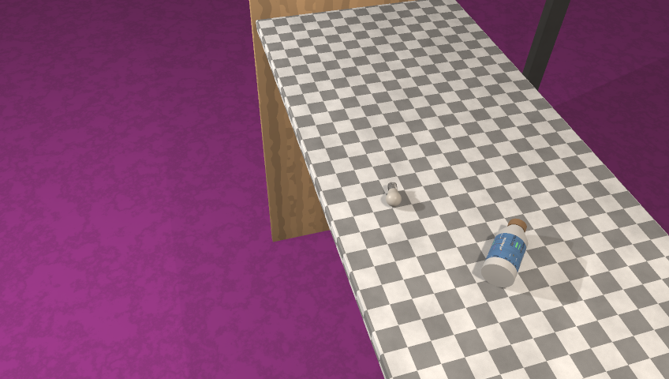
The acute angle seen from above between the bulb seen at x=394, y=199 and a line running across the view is 90 deg.
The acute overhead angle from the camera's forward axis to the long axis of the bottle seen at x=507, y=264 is 27 deg.
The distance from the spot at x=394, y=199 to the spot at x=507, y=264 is 22.2 cm.
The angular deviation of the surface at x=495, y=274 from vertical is 0 deg.
